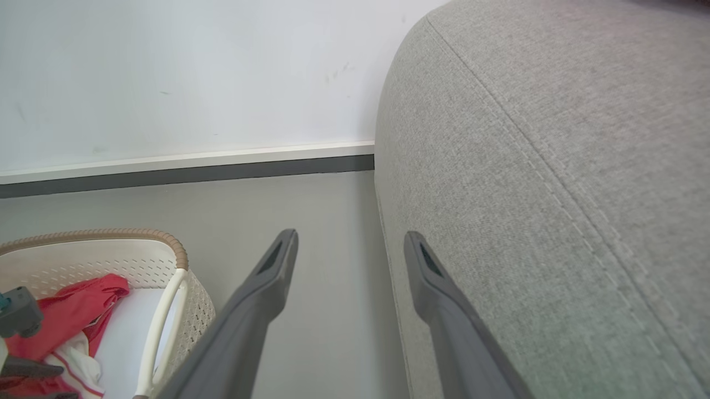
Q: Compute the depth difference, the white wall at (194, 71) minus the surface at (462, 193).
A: 10.9 inches.
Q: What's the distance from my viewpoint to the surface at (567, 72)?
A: 5.1 inches.
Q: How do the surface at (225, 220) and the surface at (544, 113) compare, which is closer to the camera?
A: The surface at (544, 113).
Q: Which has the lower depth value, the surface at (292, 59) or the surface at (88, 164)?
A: The surface at (292, 59).
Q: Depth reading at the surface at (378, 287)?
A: 16.6 inches.
